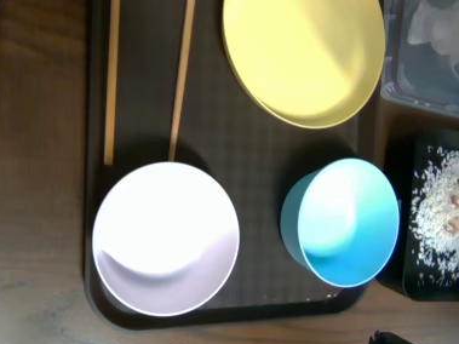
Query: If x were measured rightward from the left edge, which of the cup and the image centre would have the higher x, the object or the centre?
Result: the object
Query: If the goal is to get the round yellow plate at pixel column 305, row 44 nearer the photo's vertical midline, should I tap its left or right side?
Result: right
